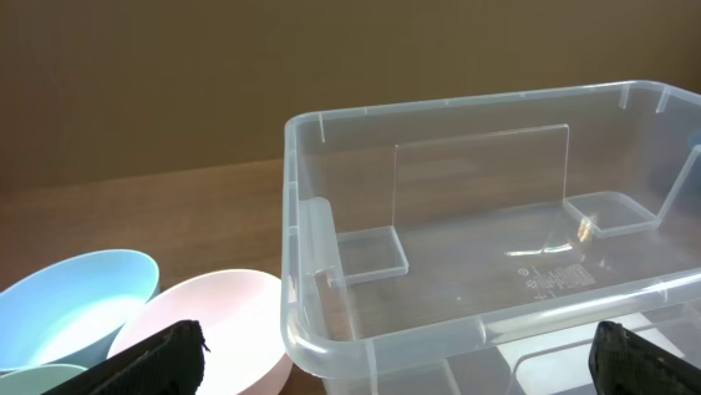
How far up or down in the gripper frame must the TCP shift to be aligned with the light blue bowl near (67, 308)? Down 15.6 cm.
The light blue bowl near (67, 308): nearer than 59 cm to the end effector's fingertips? Yes.
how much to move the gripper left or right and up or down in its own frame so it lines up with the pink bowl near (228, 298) Left 13.2 cm / down 13.4 cm.
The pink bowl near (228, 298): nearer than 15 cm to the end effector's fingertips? No.
